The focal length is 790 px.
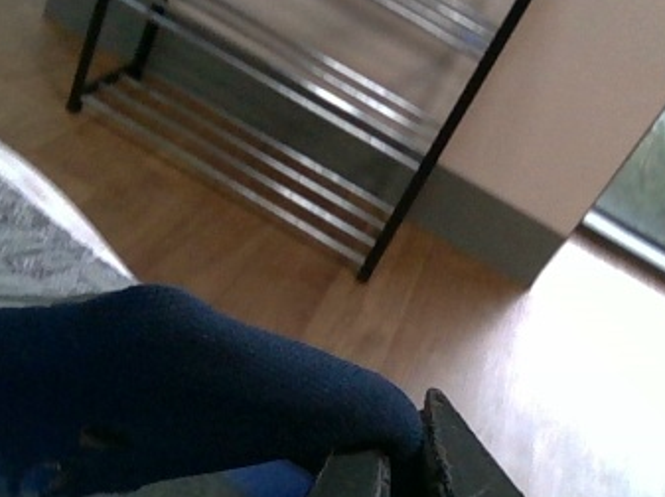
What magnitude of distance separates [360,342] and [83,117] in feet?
1.770

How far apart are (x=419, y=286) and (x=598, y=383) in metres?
0.328

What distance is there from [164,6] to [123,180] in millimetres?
376

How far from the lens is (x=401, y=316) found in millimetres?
1140

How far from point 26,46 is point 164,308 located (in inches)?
52.09

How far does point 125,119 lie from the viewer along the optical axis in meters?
1.224

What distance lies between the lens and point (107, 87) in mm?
1282

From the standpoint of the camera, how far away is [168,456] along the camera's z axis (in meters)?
0.085

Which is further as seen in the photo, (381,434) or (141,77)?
(141,77)

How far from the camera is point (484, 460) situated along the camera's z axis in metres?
0.085

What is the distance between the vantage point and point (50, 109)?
115.7cm

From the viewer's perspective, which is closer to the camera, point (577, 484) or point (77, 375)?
point (77, 375)

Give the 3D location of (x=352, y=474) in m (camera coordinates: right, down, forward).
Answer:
(0.002, 0.024, 0.083)

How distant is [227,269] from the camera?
1049 mm

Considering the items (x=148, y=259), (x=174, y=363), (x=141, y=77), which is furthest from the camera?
(x=141, y=77)

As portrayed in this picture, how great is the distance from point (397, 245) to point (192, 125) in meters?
0.397

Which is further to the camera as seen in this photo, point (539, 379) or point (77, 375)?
point (539, 379)

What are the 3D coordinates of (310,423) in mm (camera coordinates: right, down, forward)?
(-2, 17, 79)

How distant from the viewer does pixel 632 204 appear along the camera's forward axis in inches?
63.43

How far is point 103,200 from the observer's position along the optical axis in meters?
1.045

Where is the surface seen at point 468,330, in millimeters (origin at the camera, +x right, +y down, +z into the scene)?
(207, 124, 1198)

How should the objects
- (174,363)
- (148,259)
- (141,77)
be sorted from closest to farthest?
(174,363), (148,259), (141,77)

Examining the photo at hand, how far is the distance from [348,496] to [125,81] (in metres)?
1.330
